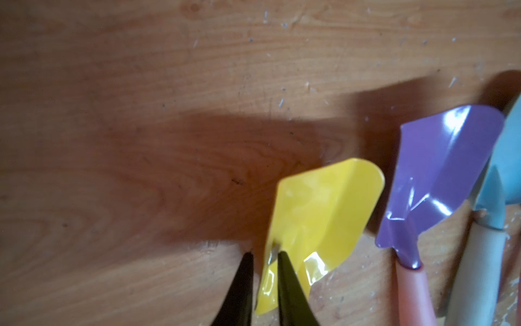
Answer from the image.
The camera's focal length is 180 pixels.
- the shovel at pixel (447, 141) L/R of the fingertips: Right
- alignment offset from the tool axis to the white handle at pixel (473, 301): Right by 17.3 centimeters, then down by 8.0 centimeters
- fingertips to the white handle at pixel (473, 301) along approach axis: 2.2 centimeters
